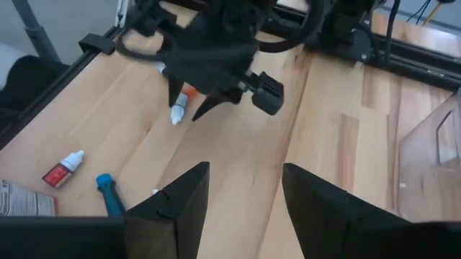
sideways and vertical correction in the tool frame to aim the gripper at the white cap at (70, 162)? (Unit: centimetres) left 19.4 cm; down 7.3 cm
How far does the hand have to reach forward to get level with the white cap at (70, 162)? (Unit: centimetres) 14.3 cm
